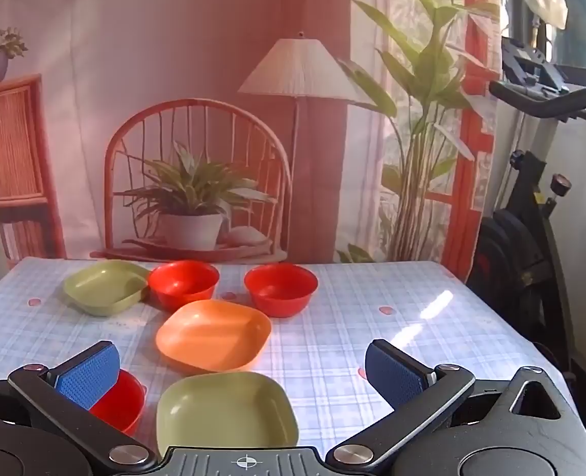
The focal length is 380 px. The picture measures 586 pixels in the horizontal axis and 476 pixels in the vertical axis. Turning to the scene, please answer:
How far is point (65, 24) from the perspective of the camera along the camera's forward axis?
1.963ft

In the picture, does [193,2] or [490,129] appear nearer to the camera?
[193,2]

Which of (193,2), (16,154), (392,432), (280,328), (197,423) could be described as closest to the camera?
(392,432)

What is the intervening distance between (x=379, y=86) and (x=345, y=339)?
51.6 centimetres

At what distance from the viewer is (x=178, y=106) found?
71.2cm

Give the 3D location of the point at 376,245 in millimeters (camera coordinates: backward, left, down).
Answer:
(-906, -200, 17)

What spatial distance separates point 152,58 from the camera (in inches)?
26.15

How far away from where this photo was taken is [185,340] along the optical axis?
0.513m

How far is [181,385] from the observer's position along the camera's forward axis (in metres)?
0.404

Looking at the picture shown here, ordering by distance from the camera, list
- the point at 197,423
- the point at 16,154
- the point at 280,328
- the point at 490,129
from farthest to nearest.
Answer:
the point at 490,129
the point at 16,154
the point at 280,328
the point at 197,423

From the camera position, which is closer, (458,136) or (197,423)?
(197,423)

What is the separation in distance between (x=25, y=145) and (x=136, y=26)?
0.368 metres

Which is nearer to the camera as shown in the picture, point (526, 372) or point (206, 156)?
point (526, 372)

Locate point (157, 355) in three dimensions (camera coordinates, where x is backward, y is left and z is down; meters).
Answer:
(-0.486, 0.185, 0.163)

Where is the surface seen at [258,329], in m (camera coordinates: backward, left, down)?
(-0.531, 0.047, 0.131)

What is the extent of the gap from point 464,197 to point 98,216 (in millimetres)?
870

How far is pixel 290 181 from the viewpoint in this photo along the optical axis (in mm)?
817

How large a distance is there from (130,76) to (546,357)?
1078mm

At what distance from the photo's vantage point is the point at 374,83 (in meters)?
0.742

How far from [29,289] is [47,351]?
208mm

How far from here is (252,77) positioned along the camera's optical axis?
2.319ft

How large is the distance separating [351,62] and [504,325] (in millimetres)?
585

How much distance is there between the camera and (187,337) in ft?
1.708
